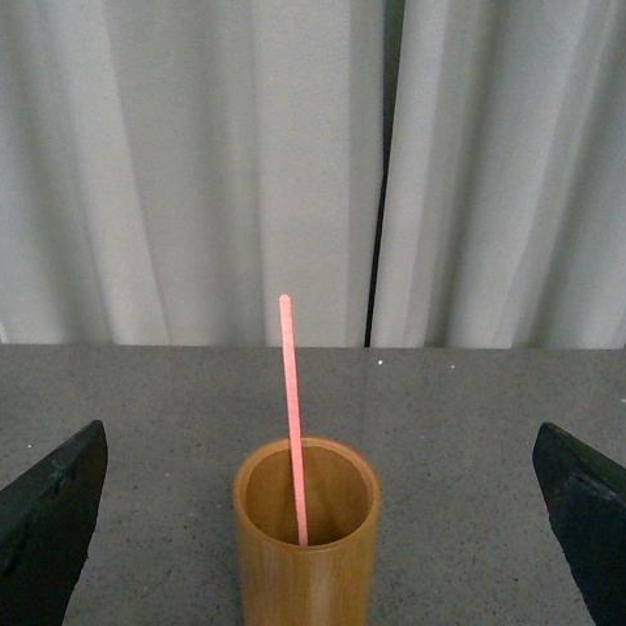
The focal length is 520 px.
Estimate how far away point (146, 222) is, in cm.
55.9
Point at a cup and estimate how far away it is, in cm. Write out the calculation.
Position in the image: (314, 583)
Opposite edges: (238, 531), (376, 531)
Size in the image = 376 - 238 = 138 px
Real size ~ 7.2 cm
Depth = focal length * real size / size in the image = 520 * 7.2 / 138 = 27.1 cm
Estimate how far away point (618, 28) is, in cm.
47.9
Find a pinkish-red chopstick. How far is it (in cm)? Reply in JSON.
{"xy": [286, 309], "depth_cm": 30.4}
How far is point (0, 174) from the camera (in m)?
0.549
